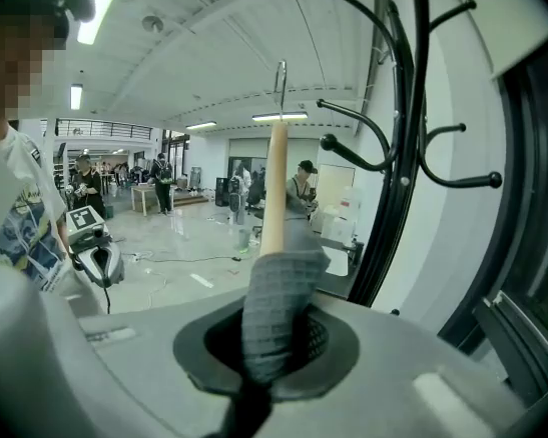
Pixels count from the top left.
Q: Given the spot at column 202, row 227 and the spot at column 189, row 257, return the one closer to the camera. Return JSON.
A: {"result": "spot at column 189, row 257"}
Q: From this vantage point, how far off is the spot at column 251, row 92 (feet)? Return JSON.
A: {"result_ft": 7.7}
Q: From where the camera is, is the spot at column 146, row 106 the more distant one compared to the spot at column 255, row 163? Return JSON.
A: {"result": false}
Q: distance from camera to the spot at column 203, row 145 (feet)? Return JSON.
A: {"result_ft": 15.7}
Q: Distance of the spot at column 300, row 99 from the lens (feet)? Return JSON.
A: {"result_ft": 7.2}
Q: What's the spatial distance between the spot at column 203, row 145 and the spot at column 251, row 92 (feet)? Return JSON.
A: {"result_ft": 10.6}
